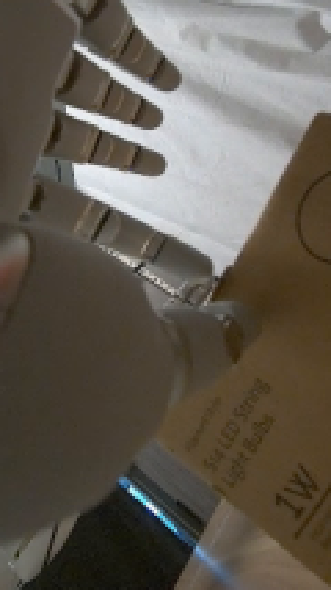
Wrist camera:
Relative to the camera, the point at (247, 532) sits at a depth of 43.7 cm.
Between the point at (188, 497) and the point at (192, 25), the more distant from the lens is the point at (188, 497).
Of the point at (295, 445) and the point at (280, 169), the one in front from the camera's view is the point at (295, 445).
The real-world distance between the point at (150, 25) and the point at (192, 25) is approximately 9.5 cm.
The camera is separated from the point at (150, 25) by 67.7 cm.
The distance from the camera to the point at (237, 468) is 17.4 cm.
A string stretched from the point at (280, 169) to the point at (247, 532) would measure 63.7 cm.
